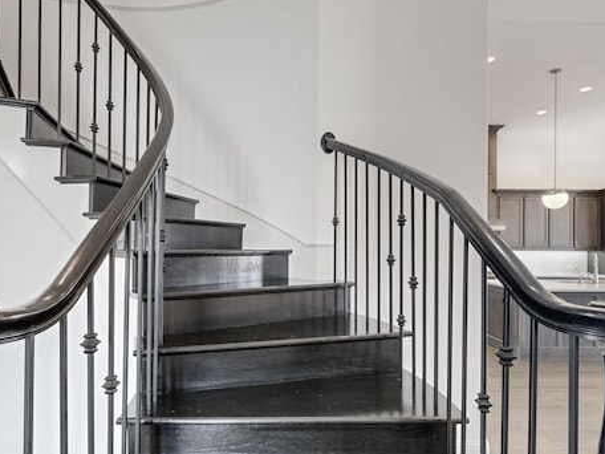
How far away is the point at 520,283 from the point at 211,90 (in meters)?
2.78

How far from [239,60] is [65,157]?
149 cm

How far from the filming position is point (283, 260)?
9.64ft

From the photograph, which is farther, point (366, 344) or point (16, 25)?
point (16, 25)

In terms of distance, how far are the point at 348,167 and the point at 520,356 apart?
3.94 m

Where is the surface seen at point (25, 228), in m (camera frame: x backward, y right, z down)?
(-2.48, -1.41, 0.01)

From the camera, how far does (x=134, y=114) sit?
11.6 feet

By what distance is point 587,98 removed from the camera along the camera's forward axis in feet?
22.2

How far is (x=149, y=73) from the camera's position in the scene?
2316mm

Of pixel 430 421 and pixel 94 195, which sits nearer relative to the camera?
pixel 430 421

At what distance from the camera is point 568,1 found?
13.2ft

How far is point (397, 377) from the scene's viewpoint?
2054mm

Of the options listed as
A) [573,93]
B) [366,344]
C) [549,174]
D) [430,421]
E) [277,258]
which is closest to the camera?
[430,421]

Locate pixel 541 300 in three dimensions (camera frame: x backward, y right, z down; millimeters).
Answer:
(-1087, 525, 163)

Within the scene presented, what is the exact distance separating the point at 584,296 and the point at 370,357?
4467 mm

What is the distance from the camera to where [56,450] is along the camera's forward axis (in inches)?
102

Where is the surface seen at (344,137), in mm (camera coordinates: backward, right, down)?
(-3004, 250, -538)

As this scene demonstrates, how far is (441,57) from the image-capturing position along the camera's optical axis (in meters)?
3.03

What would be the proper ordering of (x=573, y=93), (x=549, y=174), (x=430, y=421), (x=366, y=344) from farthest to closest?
(x=549, y=174)
(x=573, y=93)
(x=366, y=344)
(x=430, y=421)

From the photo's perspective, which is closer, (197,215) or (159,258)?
(159,258)

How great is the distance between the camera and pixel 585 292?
5455 millimetres

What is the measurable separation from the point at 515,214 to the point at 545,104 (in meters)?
1.86

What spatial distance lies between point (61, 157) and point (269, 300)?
126 centimetres
